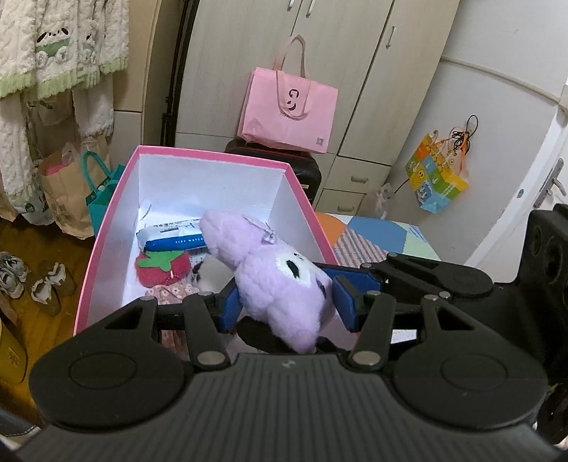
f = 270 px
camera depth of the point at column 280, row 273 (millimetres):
132
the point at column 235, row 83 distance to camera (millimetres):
854
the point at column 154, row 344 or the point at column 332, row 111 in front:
point at column 154, row 344
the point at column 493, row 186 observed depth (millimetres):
705
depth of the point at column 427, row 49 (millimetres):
875
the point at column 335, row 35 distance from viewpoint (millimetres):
798
